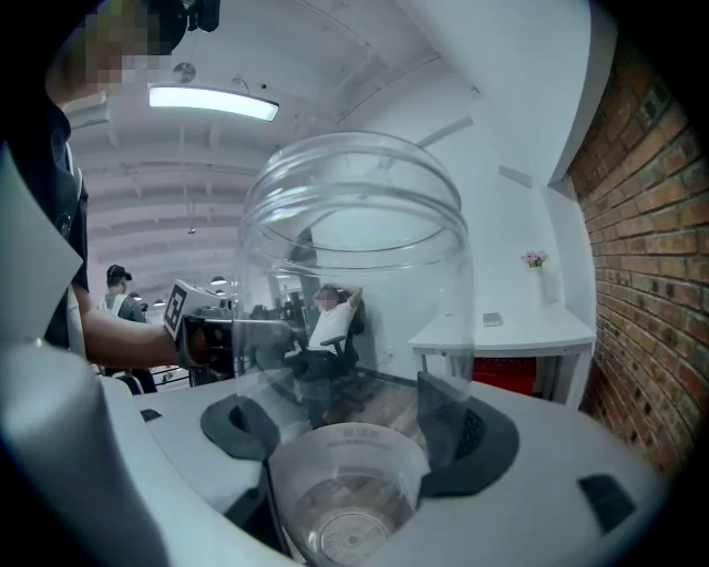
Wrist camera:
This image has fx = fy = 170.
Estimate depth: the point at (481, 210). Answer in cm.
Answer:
~91.8 cm.
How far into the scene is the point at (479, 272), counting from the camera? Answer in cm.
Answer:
~100.3 cm.
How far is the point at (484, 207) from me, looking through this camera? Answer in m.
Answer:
~0.898 m.
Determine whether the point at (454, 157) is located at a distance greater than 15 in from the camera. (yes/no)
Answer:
Yes.
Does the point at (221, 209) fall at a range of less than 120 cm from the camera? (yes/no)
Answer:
No.
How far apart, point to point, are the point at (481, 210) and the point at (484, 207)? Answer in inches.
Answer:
~1.3 in.
